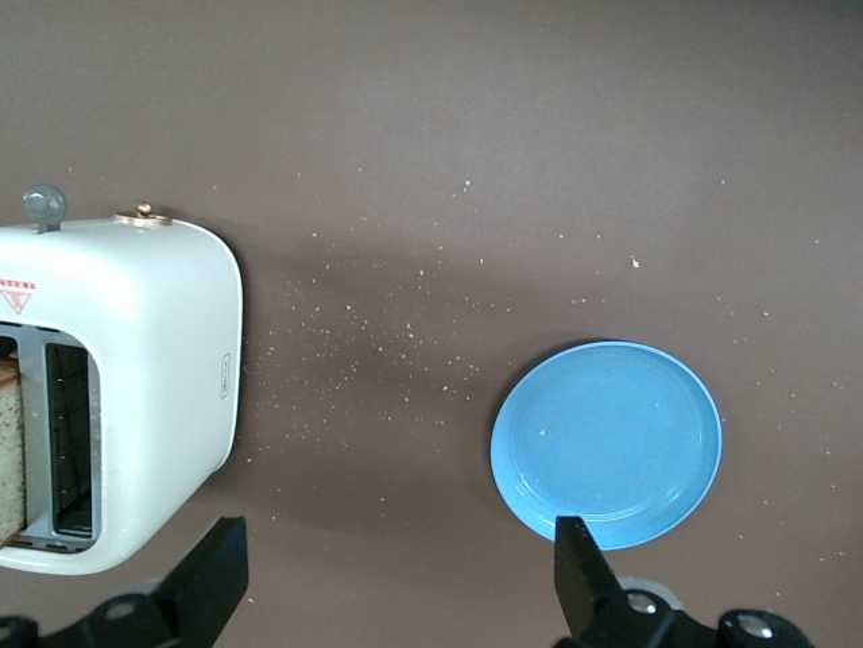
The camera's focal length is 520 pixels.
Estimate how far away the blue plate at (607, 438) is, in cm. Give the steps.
Actual span ≈ 19.7 cm
Edge pixels: (496, 422), (717, 465)
Span in pixels = sqrt((717 - 496)^2 + (465 - 422)^2) = 225 px
Depth = focal length * actual span / span in pixels = 520 * 19.7 / 225 = 45.5 cm
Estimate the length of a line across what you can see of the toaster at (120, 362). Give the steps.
Actual span ≈ 23.9 cm
Edge pixels: (120, 213), (120, 562)
Span in pixels = 562 - 213 = 349 px
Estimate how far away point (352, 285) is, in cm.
44.7
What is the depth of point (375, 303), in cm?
45.0
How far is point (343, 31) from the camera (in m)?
0.40
